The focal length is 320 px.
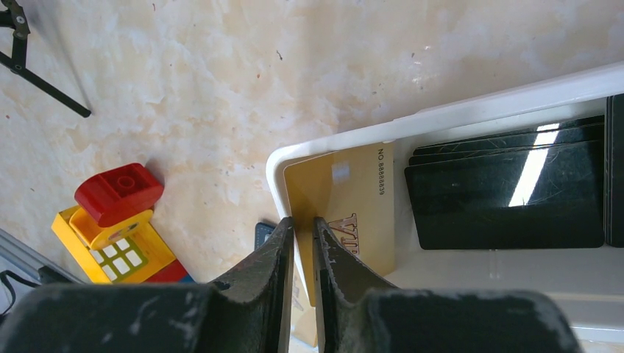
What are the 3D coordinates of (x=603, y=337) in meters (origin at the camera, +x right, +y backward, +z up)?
(0.103, -0.112, -0.056)

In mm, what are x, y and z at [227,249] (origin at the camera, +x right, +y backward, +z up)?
(-78, -294, -66)

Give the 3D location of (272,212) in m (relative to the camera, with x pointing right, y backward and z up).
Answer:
(-0.031, -0.253, -0.027)

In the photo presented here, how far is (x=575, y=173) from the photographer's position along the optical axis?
145mm

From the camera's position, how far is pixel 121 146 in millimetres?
316

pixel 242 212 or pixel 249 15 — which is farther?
pixel 242 212

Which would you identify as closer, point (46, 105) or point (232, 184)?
point (232, 184)

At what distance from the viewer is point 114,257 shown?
1.068ft

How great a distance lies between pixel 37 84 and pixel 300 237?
12.67 inches

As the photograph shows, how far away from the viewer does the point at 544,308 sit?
1.27 inches

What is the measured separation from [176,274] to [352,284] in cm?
30.4

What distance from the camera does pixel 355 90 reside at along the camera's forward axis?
190mm

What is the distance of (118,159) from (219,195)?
0.136 meters

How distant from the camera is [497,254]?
0.168 meters

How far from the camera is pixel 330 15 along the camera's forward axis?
0.182 meters

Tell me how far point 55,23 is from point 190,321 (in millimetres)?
389

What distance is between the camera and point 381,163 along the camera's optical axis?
0.151 metres

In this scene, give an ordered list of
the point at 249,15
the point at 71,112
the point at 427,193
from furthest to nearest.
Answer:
the point at 71,112
the point at 249,15
the point at 427,193

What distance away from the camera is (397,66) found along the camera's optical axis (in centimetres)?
17.5

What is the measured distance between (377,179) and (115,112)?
0.896 feet

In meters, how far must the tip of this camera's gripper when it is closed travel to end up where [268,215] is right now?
0.112

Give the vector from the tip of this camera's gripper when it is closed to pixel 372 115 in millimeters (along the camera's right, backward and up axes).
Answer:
(40, -41, 58)

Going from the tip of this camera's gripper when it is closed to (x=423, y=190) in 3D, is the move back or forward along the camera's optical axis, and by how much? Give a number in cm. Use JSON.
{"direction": "forward", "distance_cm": 2.6}

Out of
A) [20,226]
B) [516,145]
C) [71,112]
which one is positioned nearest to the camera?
[516,145]

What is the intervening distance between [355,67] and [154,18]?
0.167m

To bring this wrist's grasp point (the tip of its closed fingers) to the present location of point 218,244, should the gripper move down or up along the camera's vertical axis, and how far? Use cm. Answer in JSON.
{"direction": "down", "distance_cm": 4.1}

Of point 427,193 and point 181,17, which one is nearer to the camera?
point 427,193
